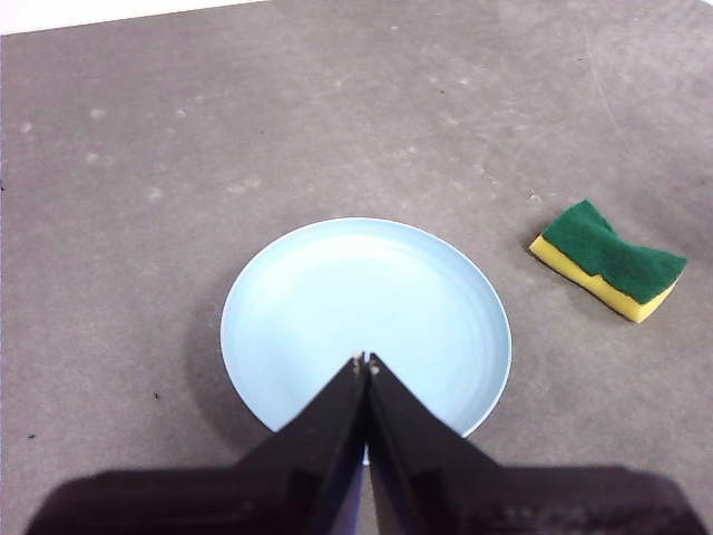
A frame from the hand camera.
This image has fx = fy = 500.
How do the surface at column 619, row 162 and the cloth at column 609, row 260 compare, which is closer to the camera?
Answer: cloth at column 609, row 260
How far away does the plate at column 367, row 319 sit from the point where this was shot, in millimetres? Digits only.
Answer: 385
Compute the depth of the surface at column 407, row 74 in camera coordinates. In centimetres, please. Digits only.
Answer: 63.9
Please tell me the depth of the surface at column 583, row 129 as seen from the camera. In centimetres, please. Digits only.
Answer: 59.4
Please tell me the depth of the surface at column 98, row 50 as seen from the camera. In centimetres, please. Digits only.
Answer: 60.6
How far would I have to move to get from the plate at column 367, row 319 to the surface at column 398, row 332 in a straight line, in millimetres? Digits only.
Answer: 26
